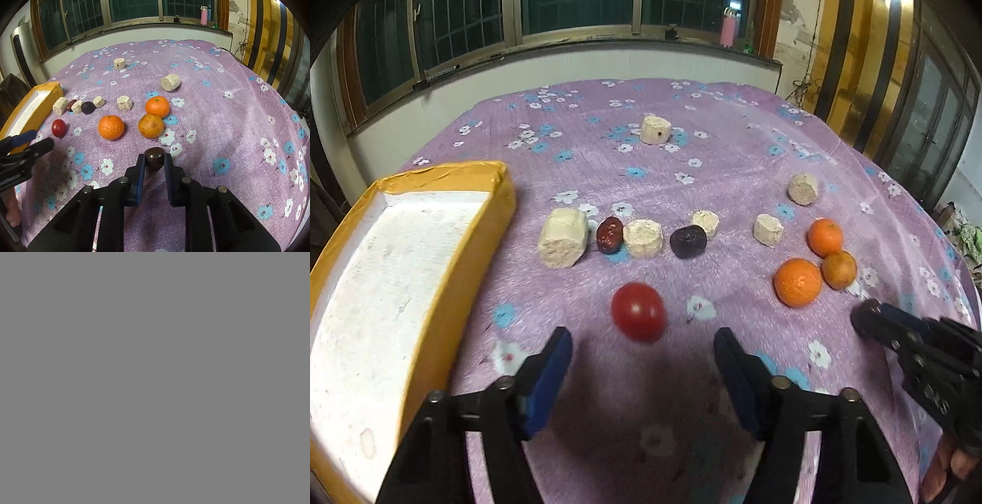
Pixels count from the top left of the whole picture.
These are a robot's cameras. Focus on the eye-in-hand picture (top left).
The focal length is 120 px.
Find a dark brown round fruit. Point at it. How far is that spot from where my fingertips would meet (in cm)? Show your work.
Where the fingertips would meet: pixel (154, 160), depth ≈ 12.9 cm
Dark brown round fruit: pixel (154, 158), depth ≈ 11.6 cm
Ahead = object depth - fingertip depth = 11.6 - 12.9 = -1.3 cm
Right of the fingertips ≈ 0.0 cm
Down from the fingertips ≈ -0.6 cm
Total distance = sqrt(ahead^2 + right^2 + down^2) = sqrt((-1.3)^2 + 0.0^2 + (-0.6)^2) = 1.4 cm
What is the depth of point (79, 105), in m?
0.191
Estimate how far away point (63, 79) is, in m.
0.335
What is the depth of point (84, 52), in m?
1.074
